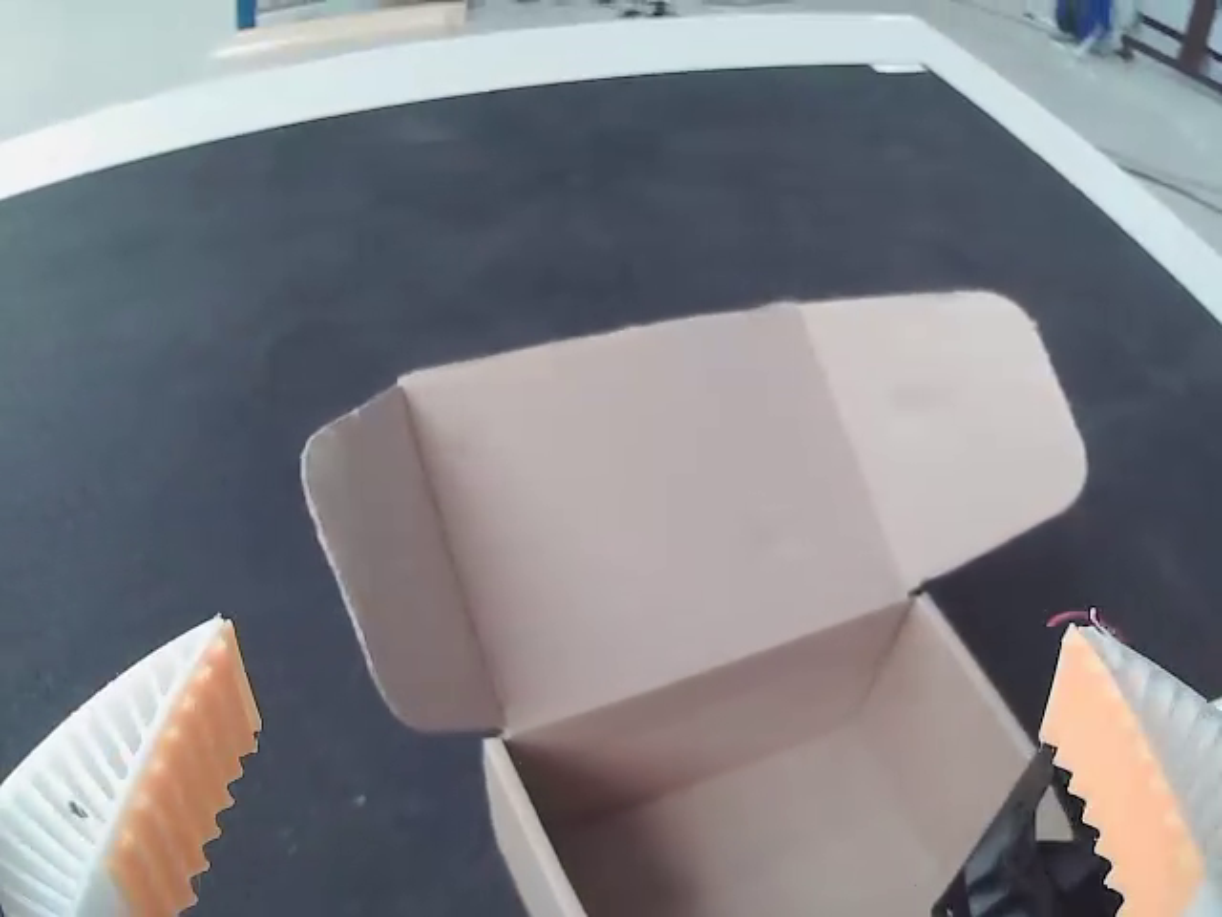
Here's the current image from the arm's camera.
**Verify: width of the lid at [569, 526] > 12 inches? Return a boolean.**
False

**What's the distance from my viewpoint to the lid at [569, 526] in inches?**
14.1 inches

